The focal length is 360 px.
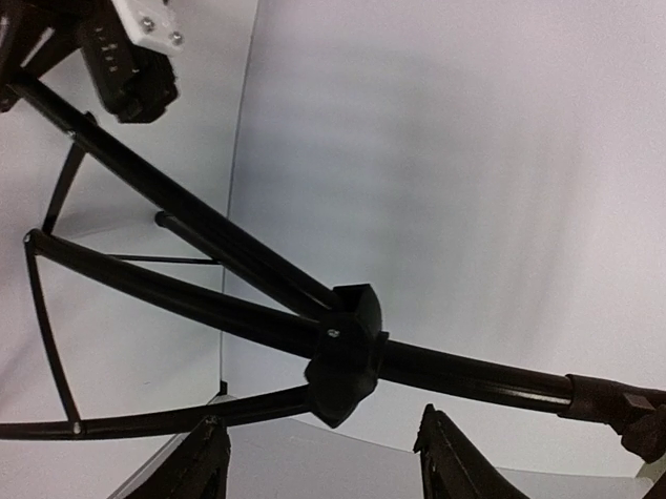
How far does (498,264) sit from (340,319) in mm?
432

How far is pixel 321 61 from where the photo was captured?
0.50 meters

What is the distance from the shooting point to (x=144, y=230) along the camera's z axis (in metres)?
0.38

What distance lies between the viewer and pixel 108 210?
316mm

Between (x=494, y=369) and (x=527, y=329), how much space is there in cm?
43.5

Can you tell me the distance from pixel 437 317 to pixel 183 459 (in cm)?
51.6

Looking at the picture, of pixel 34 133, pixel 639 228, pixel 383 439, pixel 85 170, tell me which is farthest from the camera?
pixel 383 439

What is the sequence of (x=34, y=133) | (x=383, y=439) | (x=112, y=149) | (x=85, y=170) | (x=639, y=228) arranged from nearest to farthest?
1. (x=112, y=149)
2. (x=34, y=133)
3. (x=85, y=170)
4. (x=639, y=228)
5. (x=383, y=439)

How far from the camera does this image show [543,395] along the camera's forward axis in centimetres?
13.5

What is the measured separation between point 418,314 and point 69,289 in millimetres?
472

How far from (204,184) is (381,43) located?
333 millimetres

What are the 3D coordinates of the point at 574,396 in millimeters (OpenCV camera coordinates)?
(111, 67, 131)

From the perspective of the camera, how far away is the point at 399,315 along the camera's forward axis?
0.56m

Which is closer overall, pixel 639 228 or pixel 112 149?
pixel 112 149

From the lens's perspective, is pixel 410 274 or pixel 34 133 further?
pixel 410 274

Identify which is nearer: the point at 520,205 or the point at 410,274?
the point at 520,205

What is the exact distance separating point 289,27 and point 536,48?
0.38 m

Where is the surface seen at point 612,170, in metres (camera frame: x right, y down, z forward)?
(0.422, -0.118, 0.423)

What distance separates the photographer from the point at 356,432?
0.63 meters

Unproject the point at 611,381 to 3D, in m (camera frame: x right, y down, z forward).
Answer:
(0.136, 0.064, 0.132)

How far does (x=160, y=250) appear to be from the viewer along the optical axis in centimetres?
41.3

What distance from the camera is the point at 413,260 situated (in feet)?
1.75

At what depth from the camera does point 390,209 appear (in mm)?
526
